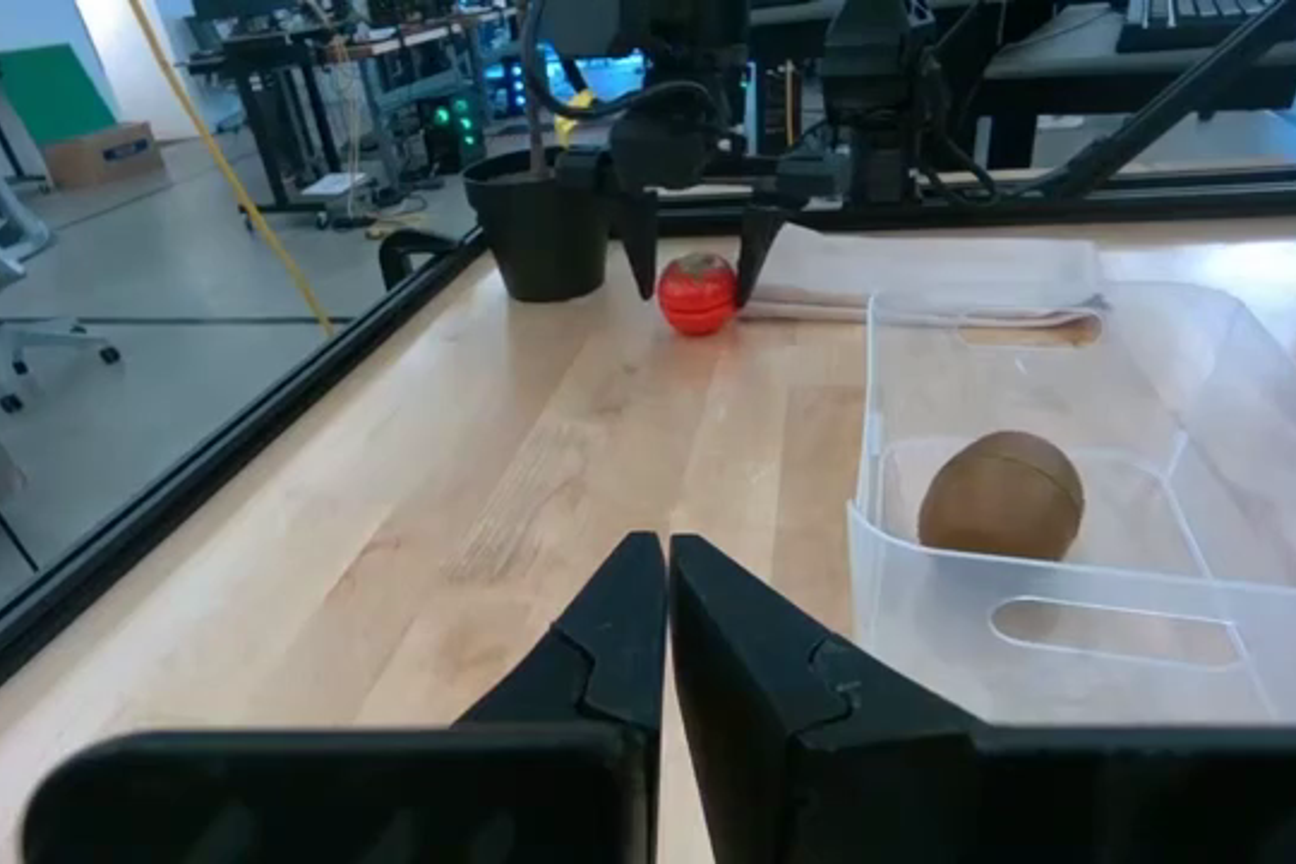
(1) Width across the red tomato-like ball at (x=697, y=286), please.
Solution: 5.0 centimetres
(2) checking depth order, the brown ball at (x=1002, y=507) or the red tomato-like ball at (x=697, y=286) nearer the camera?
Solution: The brown ball
